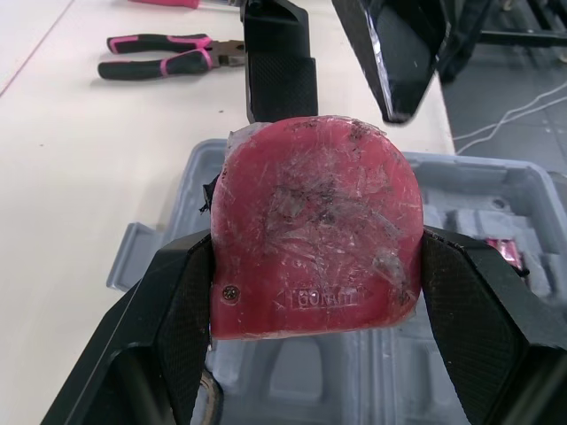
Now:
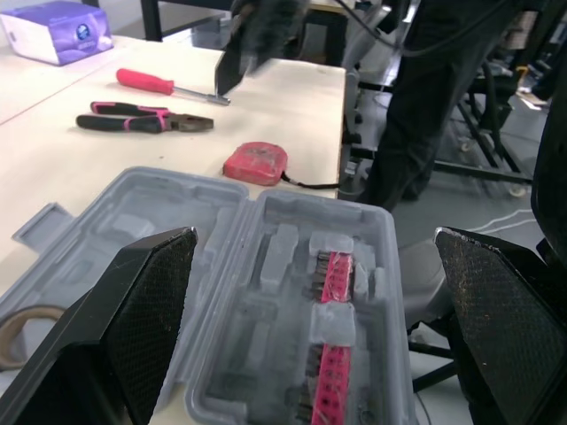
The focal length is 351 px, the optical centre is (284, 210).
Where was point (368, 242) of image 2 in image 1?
[517, 209]
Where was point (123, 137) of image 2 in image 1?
[162, 86]
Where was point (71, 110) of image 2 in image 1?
[82, 51]
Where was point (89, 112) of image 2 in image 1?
[109, 53]
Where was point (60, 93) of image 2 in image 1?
[58, 25]
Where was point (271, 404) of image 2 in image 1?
out of view
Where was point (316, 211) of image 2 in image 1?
[447, 175]
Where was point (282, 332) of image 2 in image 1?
hidden
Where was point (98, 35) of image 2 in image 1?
out of view
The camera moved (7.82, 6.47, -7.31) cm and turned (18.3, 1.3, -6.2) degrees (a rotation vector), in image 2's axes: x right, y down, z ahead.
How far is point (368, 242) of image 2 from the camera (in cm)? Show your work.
Same point in image 1: (517, 209)
Lens distortion: small
With the camera's turn undone = (517, 209) rotated by (-18.3, -1.3, 6.2) degrees = (512, 351)
Shift in x = 512 - 368 = 144 px
Pixels from centre = 512 - 284 = 228 px
Depth = (focal length * move right - pixels from centre * move ahead) / shift = (351 * 7.82 - 228 * (-7.31)) / 144 = (2744.82 - (-1666.68)) / 144 = 4411.5 / 144 = 30.6 cm
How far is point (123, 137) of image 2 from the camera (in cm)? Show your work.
Same point in image 1: (162, 86)
Lens distortion: small
With the camera's turn undone = (162, 86) rotated by (-18.3, -1.3, 6.2) degrees = (168, 190)
Shift in y = 190 - 137 = 53 px
Pixels from centre = 190 - 210 = -20 px
Depth = (focal length * move down - pixels from centre * move ahead) / shift = (351 * 6.47 - (-20) * (-7.31)) / 53 = (2270.97 - 146.2) / 53 = 2124.77 / 53 = 40.1 cm
